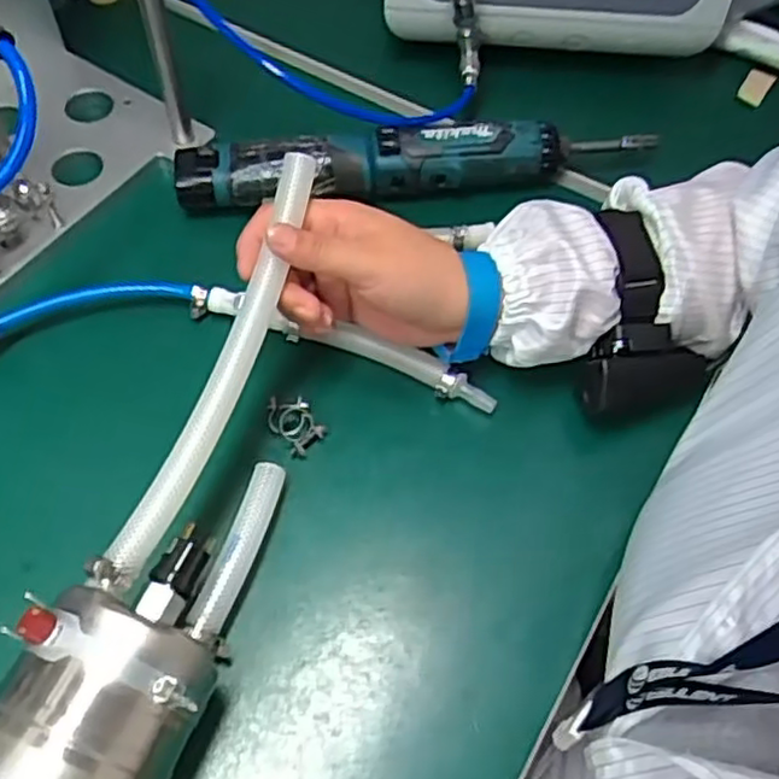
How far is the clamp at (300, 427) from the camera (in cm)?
46.3
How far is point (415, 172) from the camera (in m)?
0.53
